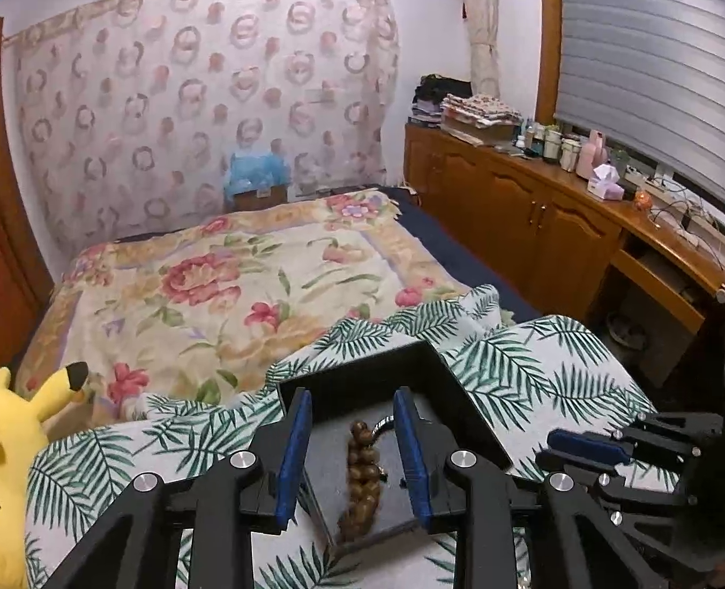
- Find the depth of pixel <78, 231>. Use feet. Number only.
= 4.7
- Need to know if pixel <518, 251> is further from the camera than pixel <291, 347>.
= yes
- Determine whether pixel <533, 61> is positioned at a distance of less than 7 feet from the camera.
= yes
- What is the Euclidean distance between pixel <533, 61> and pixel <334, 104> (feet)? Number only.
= 4.0
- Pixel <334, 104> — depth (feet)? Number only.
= 5.7
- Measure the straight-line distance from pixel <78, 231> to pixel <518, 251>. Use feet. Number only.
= 8.1
